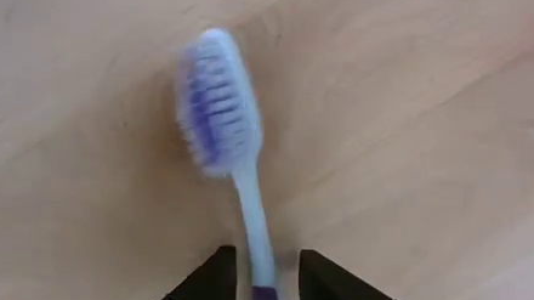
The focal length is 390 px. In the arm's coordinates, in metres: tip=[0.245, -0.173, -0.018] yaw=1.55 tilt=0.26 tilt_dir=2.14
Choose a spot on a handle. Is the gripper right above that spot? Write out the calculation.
Handle: at (257, 236)
Going straight down, the gripper lands at: (265, 265)
Gap right in the image: about -0.004 m
Gap up in the image: about 0.011 m
Image right, in the arm's axes = (cos(yaw), sin(yaw)) = (cos(1.55), sin(1.55)) = (0.021, 1.000)
Image up, in the arm's axes = (-sin(yaw), cos(yaw)) = (-1.000, 0.021)
Move = gap right * image right + gap up * image up = -0.004 * (0.021, 1.000) + 0.011 * (-1.000, 0.021) = (-0.011, -0.004) m
Goal = tip + move = (0.245, -0.173) + (-0.011, -0.004) = (0.234, -0.177) m
Length of the move = sqrt((-0.011)^2 + (-0.004)^2) = 0.012 m
Lined up (within 0.02 m)? 0.012 < 0.02, so yes
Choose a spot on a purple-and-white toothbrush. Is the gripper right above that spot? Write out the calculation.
Purple-and-white toothbrush: at (226, 108)
Going straight down, the gripper lands at: (265, 265)
Gap right in the image: about -0.013 m
Gap up in the image: about 0.042 m
Image right, in the arm's axes = (cos(yaw), sin(yaw)) = (cos(1.55), sin(1.55)) = (0.021, 1.000)
Image up, in the arm's axes = (-sin(yaw), cos(yaw)) = (-1.000, 0.021)
Move = gap right * image right + gap up * image up = -0.013 * (0.021, 1.000) + 0.042 * (-1.000, 0.021) = (-0.042, -0.012) m
Goal = tip + move = (0.245, -0.173) + (-0.042, -0.012) = (0.203, -0.185) m
Length of the move = sqrt((-0.042)^2 + (-0.012)^2) = 0.044 m
Lined up (within 0.02 m)? 0.044 >= 0.02, so no
